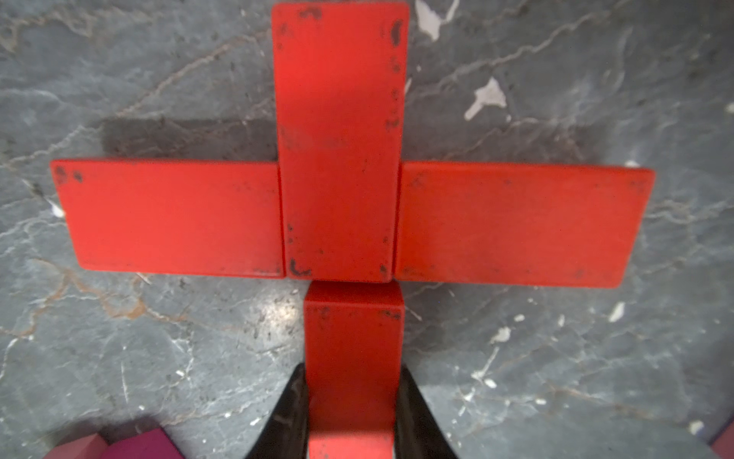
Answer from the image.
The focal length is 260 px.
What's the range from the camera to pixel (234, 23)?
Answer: 7.1 cm
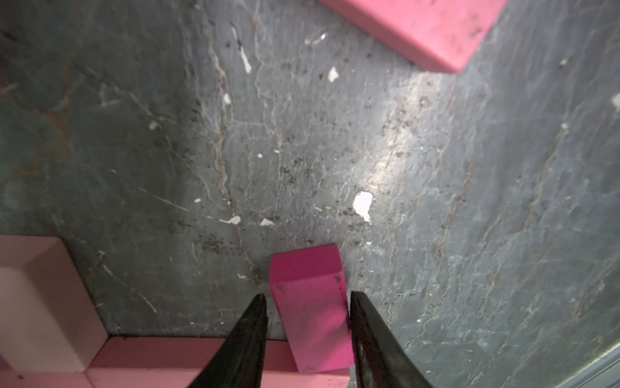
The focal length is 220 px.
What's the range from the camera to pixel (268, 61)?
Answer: 6.3 cm
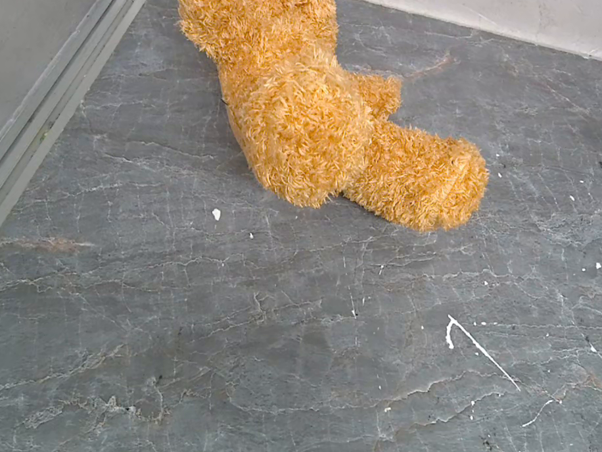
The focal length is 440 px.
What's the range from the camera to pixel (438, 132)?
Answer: 42.6 cm
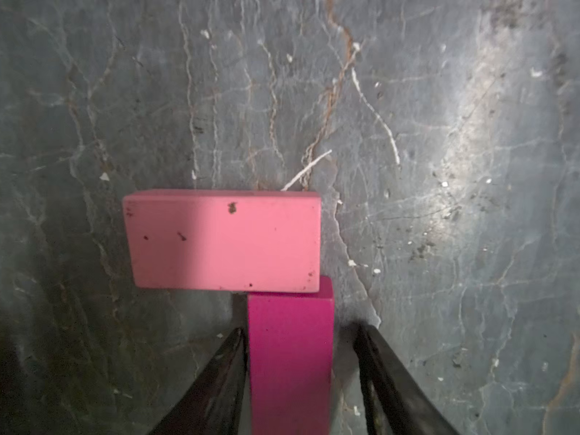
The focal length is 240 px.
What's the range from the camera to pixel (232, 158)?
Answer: 8.5 cm
